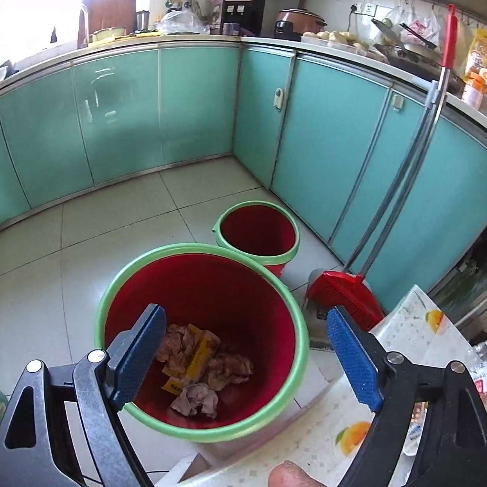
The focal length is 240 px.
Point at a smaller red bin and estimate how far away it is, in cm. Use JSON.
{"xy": [258, 233], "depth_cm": 82.7}
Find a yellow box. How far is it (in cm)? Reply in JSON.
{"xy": [199, 358], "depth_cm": 40.9}
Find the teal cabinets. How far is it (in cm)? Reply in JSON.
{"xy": [340, 143], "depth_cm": 72.9}
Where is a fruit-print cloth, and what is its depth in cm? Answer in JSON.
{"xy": [419, 330], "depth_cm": 28.4}
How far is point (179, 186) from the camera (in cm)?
121.2
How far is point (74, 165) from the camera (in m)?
0.954
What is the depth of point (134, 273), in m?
0.282
